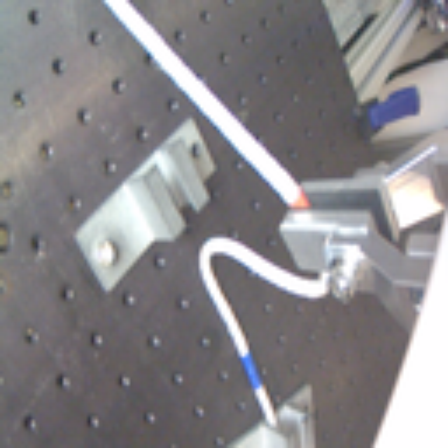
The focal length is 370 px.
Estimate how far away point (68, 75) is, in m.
0.18
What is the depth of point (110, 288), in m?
0.20
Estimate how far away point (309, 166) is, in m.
0.29
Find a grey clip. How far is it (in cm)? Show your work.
Location: (152, 215)
Edge pixels: (92, 268), (208, 151)
Size in the image = √((208 - 92)² + (268 - 151)²) = 165 px
Physical size ≈ 8.9 cm
Depth = focal length · physical size / size in the image = 370 · 8.9 / 165 = 20.0 cm
